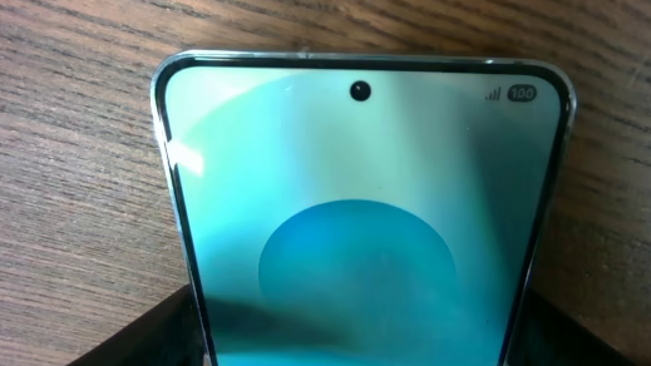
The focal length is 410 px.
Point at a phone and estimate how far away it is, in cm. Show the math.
Pixel: (363, 166)
Edges: (175, 217), (539, 226)
Size in the image = √((539 − 175)² + (226 − 217)²) = 364 px
Real size ≈ 6.8 cm
Distance from the camera = focal length × real size ÷ size in the image = 410 × 6.8 ÷ 364 = 7.7 cm
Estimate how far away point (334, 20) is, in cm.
6.9
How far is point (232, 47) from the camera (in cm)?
7.1
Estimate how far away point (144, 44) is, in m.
0.071
